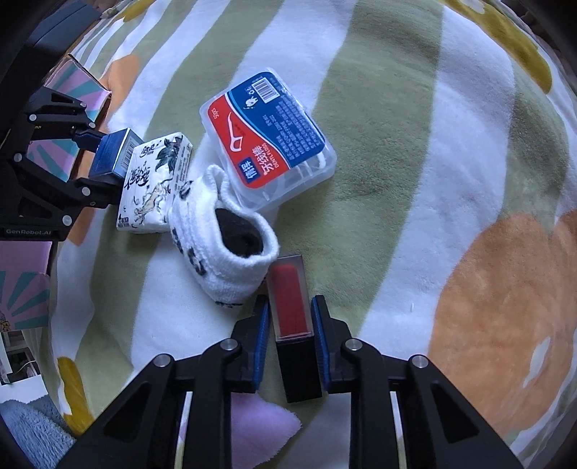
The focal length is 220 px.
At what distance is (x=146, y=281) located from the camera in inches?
5.53

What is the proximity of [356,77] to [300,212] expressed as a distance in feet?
0.372

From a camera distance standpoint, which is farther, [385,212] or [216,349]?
[385,212]

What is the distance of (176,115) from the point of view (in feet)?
0.485

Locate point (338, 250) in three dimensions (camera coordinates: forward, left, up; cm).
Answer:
(11.8, -2.8, -0.3)

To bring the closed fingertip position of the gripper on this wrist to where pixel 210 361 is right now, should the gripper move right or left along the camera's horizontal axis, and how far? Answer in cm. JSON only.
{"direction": "left", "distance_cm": 2.7}

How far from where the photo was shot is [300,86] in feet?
0.430

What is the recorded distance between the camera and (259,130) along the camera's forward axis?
10.0 cm

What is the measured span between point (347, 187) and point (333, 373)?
9.6 centimetres

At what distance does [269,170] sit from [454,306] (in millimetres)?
131

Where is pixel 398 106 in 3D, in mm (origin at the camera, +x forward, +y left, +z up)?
(117, -77, 95)

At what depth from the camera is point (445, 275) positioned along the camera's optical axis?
10.5 centimetres

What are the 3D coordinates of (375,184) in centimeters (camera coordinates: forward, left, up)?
(11.7, -5.1, 3.4)

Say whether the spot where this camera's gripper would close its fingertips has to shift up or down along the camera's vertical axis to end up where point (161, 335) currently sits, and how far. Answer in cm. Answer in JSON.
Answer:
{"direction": "down", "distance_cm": 3.1}

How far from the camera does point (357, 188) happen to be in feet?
0.391

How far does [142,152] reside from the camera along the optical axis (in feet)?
0.415

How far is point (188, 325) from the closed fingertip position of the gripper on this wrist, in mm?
69

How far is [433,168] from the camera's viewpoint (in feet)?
0.358

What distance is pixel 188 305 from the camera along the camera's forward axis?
0.133m

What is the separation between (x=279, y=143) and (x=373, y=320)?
104 millimetres

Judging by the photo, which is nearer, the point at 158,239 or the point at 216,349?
the point at 216,349

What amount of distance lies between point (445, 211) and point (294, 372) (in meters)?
0.125

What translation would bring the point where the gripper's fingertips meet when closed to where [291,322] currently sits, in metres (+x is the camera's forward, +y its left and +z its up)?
(-0.026, -0.002, -0.001)

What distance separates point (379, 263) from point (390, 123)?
0.297 ft
